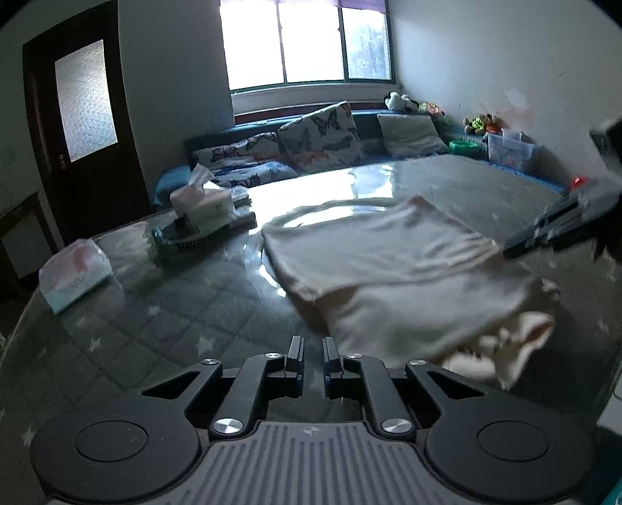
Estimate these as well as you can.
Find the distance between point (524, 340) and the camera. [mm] ~202 millimeters
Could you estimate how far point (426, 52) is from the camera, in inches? ~87.7 inches
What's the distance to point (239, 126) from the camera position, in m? ~1.930 meters
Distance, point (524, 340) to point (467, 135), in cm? ~262.8 centimeters
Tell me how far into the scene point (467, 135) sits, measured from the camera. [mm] ~2134 millimeters
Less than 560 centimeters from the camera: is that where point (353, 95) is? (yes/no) Yes
